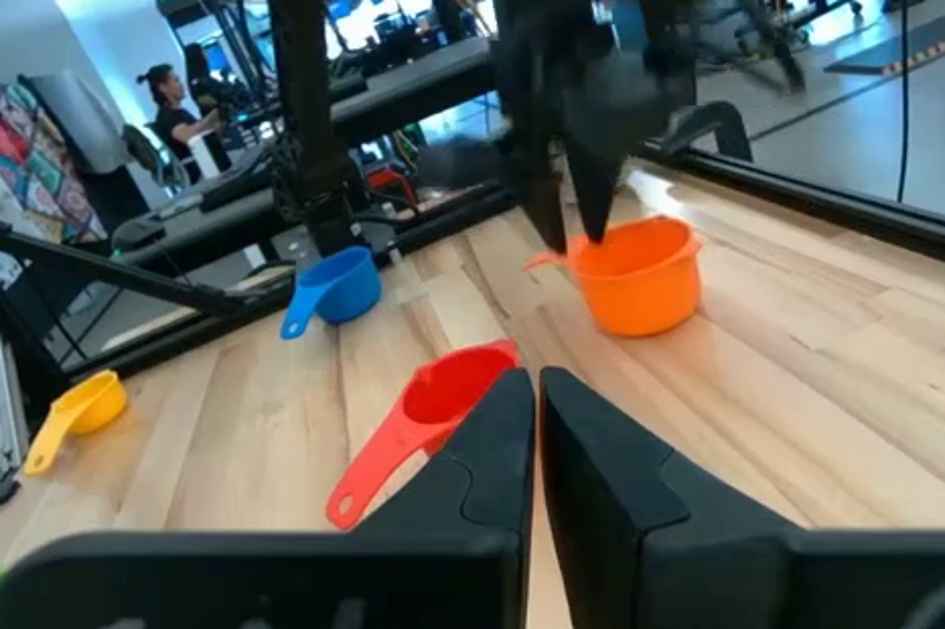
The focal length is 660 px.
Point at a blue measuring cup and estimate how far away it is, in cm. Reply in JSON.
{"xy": [335, 287], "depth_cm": 62.6}
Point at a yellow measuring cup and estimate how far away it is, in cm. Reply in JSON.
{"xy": [88, 406], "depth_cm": 62.8}
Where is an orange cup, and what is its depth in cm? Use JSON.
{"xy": [633, 293], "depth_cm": 42.3}
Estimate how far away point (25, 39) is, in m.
4.642
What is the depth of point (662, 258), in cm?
46.0
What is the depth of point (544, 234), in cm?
43.6
